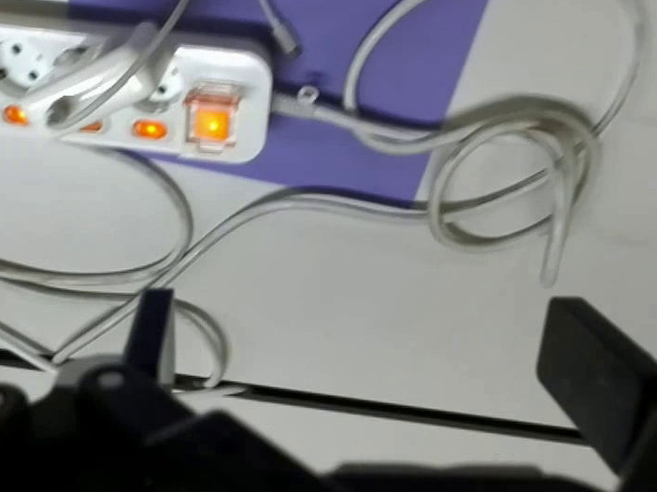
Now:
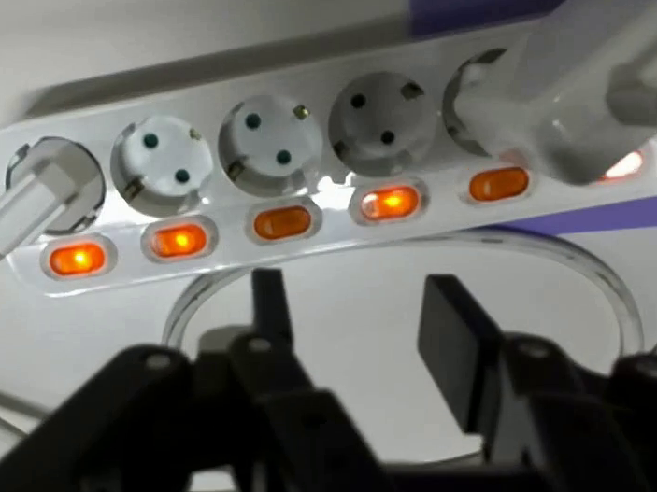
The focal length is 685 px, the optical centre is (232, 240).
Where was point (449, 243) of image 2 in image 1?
[79, 146]
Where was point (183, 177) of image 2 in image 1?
out of view
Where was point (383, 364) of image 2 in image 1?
[36, 207]
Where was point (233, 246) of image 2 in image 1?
out of view
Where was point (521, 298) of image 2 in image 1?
[121, 190]
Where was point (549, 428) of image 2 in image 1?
on the gripper
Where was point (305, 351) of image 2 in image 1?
out of view
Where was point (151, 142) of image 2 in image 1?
out of view
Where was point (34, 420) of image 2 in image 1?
out of view
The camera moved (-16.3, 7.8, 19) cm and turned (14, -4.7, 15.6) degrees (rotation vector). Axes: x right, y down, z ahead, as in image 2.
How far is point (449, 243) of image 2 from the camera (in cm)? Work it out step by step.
Match in image 1: (79, 146)
Lens distortion: small
With the camera's turn undone = (79, 146) rotated by (-14, 4.7, -15.6) degrees = (140, 349)
Parallax in x = 140 - 449 = -309 px
Pixels from centre = 140 - 232 = -92 px
Depth = (focal length * move right - pixels from centre * move ahead) / parallax = (685 * (-16.3) - (-92) * 19) / (-309) = (-11165.5 - (-1748)) / (-309) = -9417.5 / (-309) = 30.5 cm
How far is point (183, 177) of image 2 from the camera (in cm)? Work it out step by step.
Match in image 1: out of view, so can't triangulate
Depth by eye ≈ 28.0 cm
